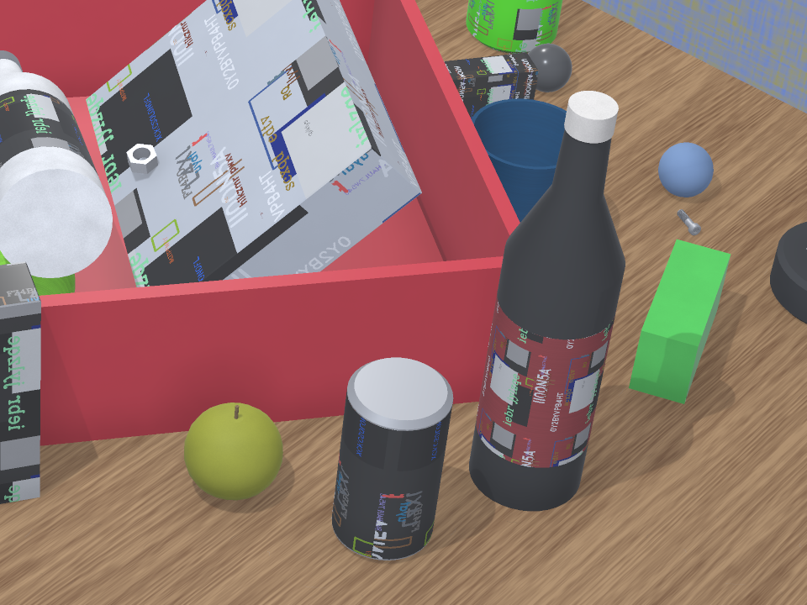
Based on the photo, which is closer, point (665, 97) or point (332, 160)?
point (332, 160)

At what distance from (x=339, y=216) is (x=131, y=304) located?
163 millimetres

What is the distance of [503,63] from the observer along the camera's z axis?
6.001 ft

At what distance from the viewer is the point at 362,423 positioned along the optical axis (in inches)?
56.93

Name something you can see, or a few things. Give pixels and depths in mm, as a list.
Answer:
- box (250, 144): 1635 mm
- nut (142, 153): 1692 mm

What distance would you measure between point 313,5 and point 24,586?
1.549ft

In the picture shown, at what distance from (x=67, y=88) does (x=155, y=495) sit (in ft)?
1.464

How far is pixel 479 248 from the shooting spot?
166.3 cm

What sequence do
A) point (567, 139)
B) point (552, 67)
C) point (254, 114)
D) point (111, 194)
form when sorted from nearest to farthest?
1. point (567, 139)
2. point (254, 114)
3. point (111, 194)
4. point (552, 67)

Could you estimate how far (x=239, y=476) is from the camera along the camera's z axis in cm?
150.7

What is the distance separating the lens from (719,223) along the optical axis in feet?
6.004

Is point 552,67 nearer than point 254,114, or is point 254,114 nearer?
point 254,114

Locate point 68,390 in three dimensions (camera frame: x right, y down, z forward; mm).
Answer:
(-218, 57, 1538)

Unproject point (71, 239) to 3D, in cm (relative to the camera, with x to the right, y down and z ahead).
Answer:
(-21.4, -4.0, 152.5)

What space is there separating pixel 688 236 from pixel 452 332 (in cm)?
29.6

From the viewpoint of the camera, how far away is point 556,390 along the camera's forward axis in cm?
149.5

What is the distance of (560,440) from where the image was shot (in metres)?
1.526

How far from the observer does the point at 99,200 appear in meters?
1.519
